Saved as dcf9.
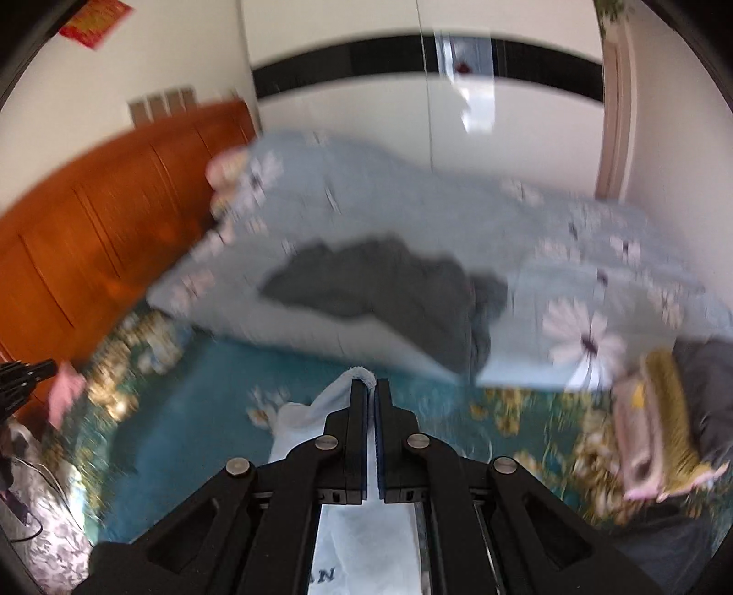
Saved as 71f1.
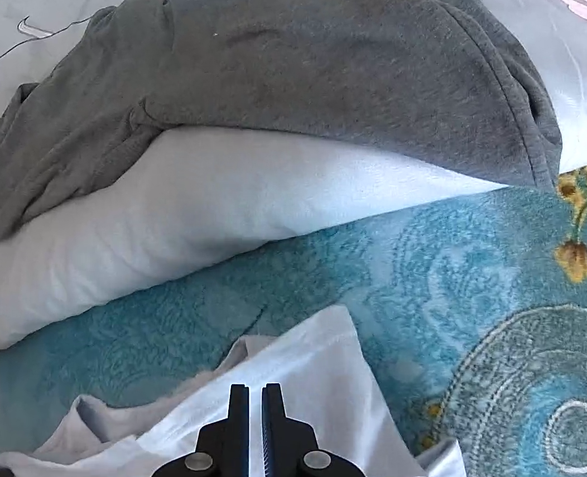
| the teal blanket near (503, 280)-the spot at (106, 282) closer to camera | The teal blanket near (503, 280) |
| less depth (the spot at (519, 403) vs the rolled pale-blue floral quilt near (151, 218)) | The spot at (519, 403) |
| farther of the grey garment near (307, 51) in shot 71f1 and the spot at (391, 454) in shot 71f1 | The grey garment near (307, 51) in shot 71f1 |
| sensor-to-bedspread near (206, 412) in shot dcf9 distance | 45.9 centimeters |
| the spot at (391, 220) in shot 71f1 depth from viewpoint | 18.1 centimeters |
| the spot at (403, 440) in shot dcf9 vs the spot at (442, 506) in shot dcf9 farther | The spot at (403, 440) in shot dcf9 |
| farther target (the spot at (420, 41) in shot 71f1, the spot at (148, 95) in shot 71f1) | The spot at (148, 95) in shot 71f1 |
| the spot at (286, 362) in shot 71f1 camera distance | 14.1 centimeters |
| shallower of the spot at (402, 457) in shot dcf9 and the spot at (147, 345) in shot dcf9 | The spot at (402, 457) in shot dcf9 |
